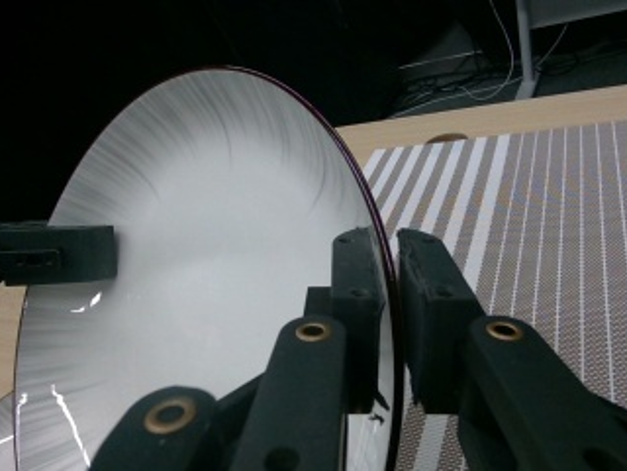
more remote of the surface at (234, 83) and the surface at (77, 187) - the surface at (77, 187)
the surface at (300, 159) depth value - 14.3 cm
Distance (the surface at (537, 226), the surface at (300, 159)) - 23.3 cm
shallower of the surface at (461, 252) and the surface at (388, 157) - the surface at (461, 252)
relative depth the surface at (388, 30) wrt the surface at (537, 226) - 185.8 cm
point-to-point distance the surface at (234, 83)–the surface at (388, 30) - 228.5 cm
